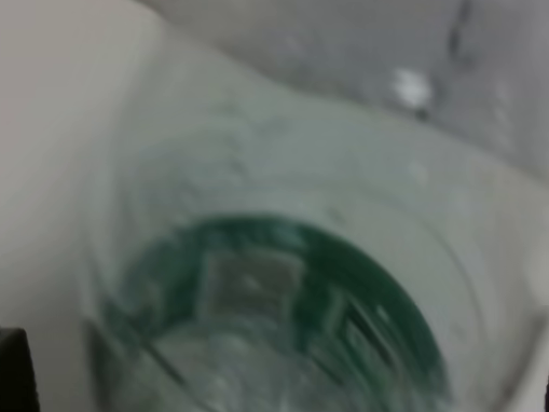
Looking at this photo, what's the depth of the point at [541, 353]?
roughly 19.2 centimetres
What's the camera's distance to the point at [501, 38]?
roughly 28.0 centimetres
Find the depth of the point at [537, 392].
roughly 18.2 centimetres
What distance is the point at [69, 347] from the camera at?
roughly 16.0 centimetres
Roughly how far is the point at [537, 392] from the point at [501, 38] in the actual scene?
roughly 15.9 centimetres
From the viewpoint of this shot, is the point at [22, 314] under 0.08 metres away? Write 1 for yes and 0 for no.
0
